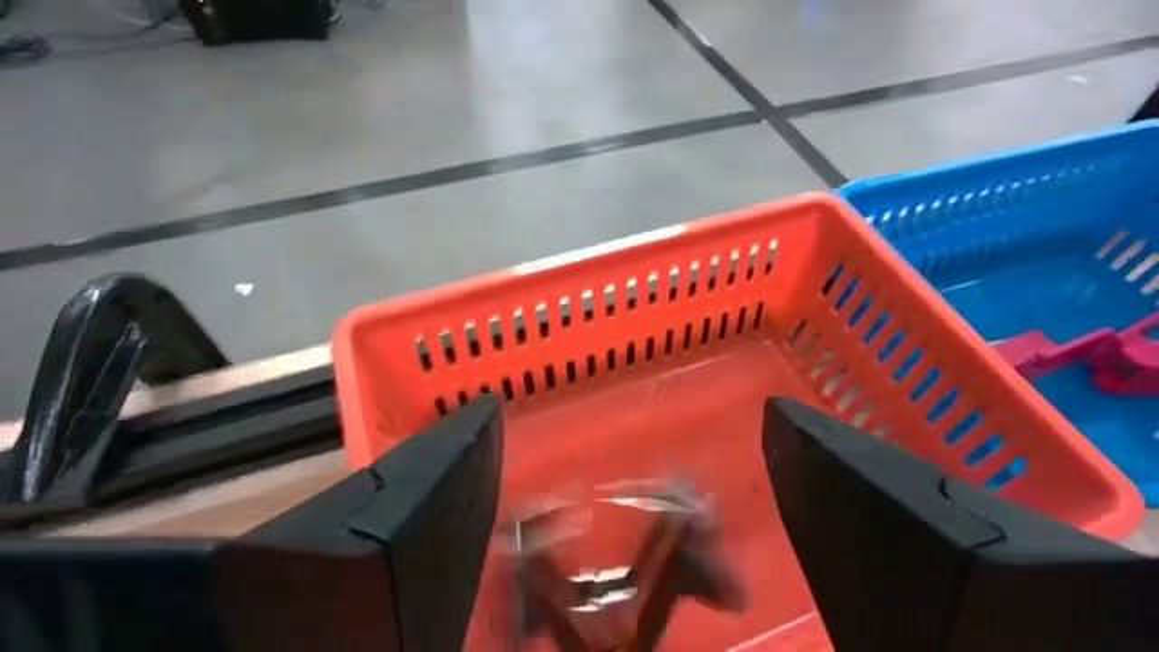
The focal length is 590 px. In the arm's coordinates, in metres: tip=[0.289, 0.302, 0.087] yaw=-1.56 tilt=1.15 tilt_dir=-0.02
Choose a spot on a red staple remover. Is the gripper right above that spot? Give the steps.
Red staple remover: at (1120, 354)
Spot straight below the gripper: (602, 588)
Error right in the picture ≈ 0.177 m
Error up in the picture ≈ 0.073 m
Picture right, in the arm's axes = (cos(yaw), sin(yaw)) = (cos(-1.56), sin(-1.56)) = (0.011, -1.000)
Picture up, in the arm's axes = (-sin(yaw), cos(yaw)) = (1.000, 0.011)
Move = error right · picture right + error up · picture up = 0.177 · (0.011, -1.000) + 0.073 · (1.000, 0.011) = (0.075, -0.176) m
New position = tip + move = (0.289, 0.302) + (0.075, -0.176) = (0.364, 0.126) m
Length of the move = √(0.075² + (-0.176)²) = 0.191 m
Lined up (within 0.02 m)? 0.191 ≥ 0.02, so no
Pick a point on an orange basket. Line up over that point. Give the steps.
Orange basket: at (638, 335)
Spot straight below the gripper: (602, 588)
Error right in the picture ≈ 0.010 m
Error up in the picture ≈ 0.069 m
Picture right, in the arm's axes = (cos(yaw), sin(yaw)) = (cos(-1.56), sin(-1.56)) = (0.011, -1.000)
Picture up, in the arm's axes = (-sin(yaw), cos(yaw)) = (1.000, 0.011)
Move = error right · picture right + error up · picture up = 0.010 · (0.011, -1.000) + 0.069 · (1.000, 0.011) = (0.069, -0.009) m
New position = tip + move = (0.289, 0.302) + (0.069, -0.009) = (0.358, 0.293) m
Length of the move = √(0.069² + (-0.009)²) = 0.070 m
Already lined up (within 0.02 m)? 0.070 ≥ 0.02, so no
